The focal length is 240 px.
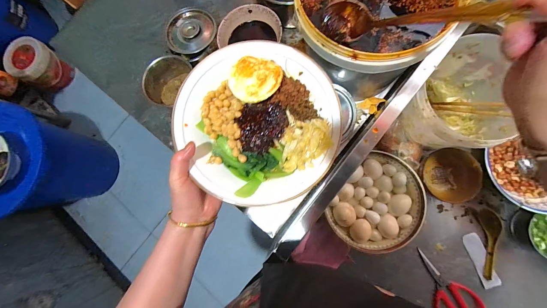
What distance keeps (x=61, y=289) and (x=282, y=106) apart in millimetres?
1306

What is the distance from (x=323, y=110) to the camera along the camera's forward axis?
34.0 cm

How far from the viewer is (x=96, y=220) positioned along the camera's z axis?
135.5 cm

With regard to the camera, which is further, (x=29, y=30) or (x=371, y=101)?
(x=29, y=30)

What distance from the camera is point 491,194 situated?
56.8 centimetres

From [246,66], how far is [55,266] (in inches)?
55.94

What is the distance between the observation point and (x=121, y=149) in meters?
1.407

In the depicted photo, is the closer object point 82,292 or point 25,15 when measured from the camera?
point 82,292

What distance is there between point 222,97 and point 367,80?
293mm

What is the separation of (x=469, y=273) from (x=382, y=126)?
42.4cm

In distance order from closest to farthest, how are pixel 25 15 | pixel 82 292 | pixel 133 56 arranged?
pixel 133 56 < pixel 82 292 < pixel 25 15

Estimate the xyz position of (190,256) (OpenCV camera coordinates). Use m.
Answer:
(-0.112, 0.139, 0.326)

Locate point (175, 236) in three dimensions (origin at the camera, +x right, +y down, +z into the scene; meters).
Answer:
(-0.128, 0.107, 0.313)

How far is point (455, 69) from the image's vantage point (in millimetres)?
552

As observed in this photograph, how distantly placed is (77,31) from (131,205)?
1143mm

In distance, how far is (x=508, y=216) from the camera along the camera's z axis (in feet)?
1.783

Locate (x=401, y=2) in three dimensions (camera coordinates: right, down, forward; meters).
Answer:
(0.189, -0.225, 0.357)

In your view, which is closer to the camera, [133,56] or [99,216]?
[133,56]

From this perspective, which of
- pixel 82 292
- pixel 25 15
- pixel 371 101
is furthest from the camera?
pixel 25 15

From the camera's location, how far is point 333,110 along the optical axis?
1.076 ft

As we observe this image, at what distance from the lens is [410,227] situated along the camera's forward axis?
1.661 ft

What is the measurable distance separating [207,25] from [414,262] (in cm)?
71.8

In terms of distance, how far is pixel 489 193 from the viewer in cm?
57.1
